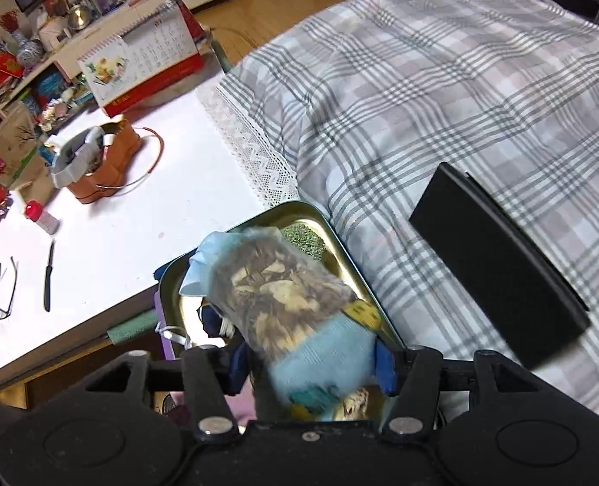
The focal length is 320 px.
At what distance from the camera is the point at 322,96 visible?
13.81 inches

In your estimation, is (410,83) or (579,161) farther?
(410,83)

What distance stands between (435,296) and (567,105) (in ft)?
1.01

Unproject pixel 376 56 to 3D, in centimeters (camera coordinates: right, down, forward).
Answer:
(10.0, -25.1, 37.4)

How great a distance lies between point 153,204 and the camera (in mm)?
468

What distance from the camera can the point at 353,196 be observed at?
0.30 metres

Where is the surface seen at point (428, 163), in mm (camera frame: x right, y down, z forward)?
(121, -76, 284)

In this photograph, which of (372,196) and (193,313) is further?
(193,313)

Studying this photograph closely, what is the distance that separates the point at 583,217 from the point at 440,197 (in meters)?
0.16

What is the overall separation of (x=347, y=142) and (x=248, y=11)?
1924 millimetres

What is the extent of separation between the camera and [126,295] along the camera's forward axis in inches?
15.63

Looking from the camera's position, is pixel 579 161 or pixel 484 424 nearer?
pixel 484 424

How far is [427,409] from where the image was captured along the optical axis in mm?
59

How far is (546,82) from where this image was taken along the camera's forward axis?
0.28m

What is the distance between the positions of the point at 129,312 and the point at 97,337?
0.323ft

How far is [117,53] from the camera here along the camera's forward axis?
503 millimetres

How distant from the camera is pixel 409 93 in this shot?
1.069ft
